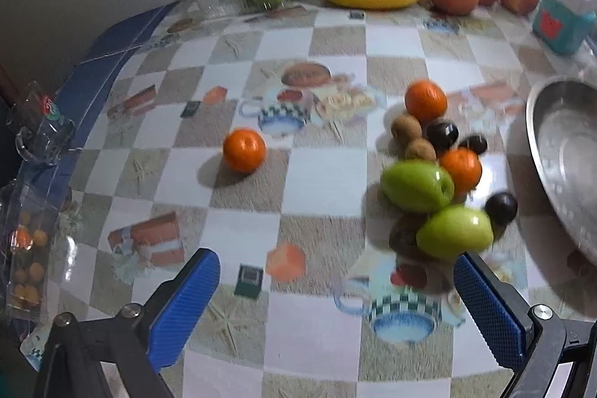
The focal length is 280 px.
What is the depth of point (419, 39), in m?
0.310
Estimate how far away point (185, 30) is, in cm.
37.8
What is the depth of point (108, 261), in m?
0.202
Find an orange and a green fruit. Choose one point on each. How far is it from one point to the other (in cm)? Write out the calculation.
Orange: at (243, 148), depth ≈ 21.9 cm
Green fruit: at (417, 185), depth ≈ 18.5 cm
Gap in the image plane ≈ 13.2 cm
Depth gap = 21.9 − 18.5 = 3.4 cm
Total distance = √(gap in the image plane² + depth gap²) = √(13.2² + 3.4²) = 13.6 cm
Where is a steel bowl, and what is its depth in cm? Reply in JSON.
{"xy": [570, 140], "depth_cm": 23.0}
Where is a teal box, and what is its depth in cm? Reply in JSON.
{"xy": [557, 25], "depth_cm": 27.4}
